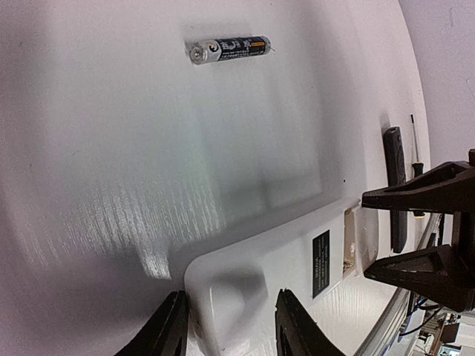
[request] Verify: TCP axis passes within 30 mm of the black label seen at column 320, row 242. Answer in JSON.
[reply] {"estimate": false}
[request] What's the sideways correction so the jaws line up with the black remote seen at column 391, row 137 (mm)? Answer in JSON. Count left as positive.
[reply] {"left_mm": -166}
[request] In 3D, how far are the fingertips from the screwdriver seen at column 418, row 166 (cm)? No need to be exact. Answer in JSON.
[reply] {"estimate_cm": 36}
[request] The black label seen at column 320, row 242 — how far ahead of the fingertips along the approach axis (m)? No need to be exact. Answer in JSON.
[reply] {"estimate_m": 0.03}
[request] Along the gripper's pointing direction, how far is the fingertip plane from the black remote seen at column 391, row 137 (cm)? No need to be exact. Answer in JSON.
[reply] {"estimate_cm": 16}
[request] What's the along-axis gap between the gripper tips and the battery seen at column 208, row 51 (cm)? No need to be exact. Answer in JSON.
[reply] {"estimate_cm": 4}
